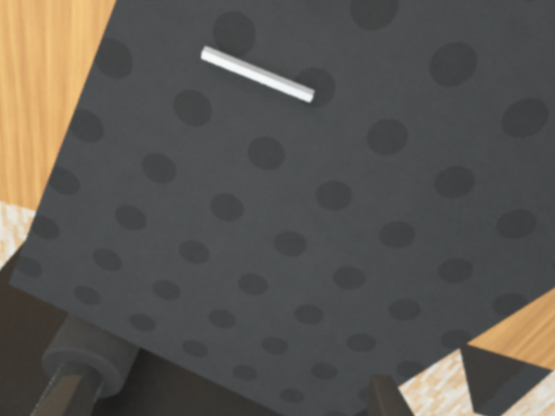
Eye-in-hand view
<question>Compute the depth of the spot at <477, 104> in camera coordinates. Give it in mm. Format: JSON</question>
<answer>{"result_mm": 297}</answer>
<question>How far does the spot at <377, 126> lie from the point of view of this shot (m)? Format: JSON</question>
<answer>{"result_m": 0.314}</answer>
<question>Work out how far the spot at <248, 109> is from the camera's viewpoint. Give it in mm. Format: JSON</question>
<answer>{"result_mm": 319}</answer>
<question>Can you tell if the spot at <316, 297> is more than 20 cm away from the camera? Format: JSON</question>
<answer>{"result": true}</answer>
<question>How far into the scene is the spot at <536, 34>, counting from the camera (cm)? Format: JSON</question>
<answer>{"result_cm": 27.0}</answer>
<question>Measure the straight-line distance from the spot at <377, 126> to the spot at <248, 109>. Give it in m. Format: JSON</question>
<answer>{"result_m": 0.087}</answer>
